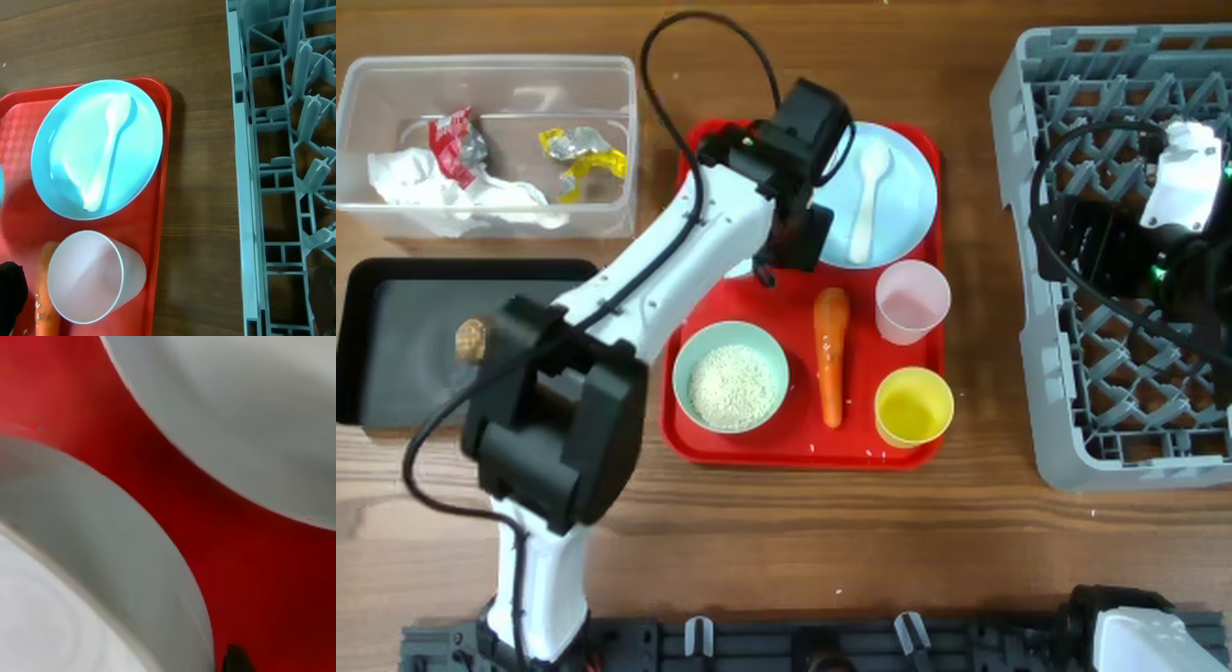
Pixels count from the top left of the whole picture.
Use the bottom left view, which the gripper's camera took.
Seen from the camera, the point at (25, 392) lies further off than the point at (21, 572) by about 40 millimetres.
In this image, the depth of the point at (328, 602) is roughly 157 millimetres.
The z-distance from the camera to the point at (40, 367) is 156 millimetres.
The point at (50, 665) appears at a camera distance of 126 millimetres.
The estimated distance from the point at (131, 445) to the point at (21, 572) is 58 millimetres.
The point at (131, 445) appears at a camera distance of 156 millimetres.
